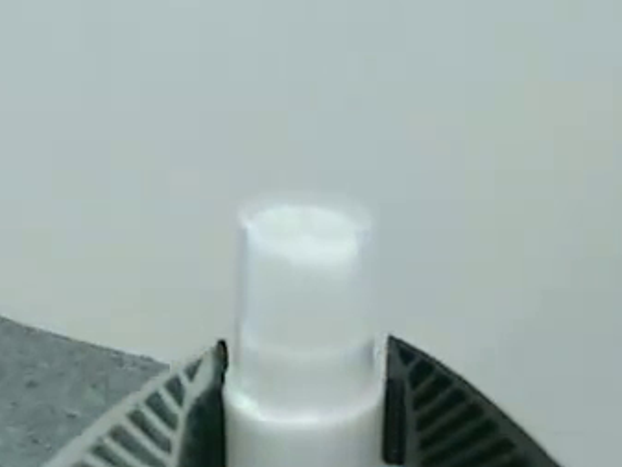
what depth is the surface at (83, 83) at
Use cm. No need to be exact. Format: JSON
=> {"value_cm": 49}
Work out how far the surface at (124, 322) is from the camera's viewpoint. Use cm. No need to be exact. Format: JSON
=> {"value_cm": 57}
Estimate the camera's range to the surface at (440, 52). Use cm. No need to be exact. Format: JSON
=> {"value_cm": 46}
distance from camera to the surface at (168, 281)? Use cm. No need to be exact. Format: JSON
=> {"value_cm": 56}
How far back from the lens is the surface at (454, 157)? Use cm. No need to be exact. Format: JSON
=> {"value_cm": 50}
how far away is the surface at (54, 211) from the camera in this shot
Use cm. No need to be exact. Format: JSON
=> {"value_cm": 54}
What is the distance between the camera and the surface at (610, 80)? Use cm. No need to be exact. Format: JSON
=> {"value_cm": 46}
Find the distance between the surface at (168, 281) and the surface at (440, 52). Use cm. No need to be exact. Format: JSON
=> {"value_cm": 23}
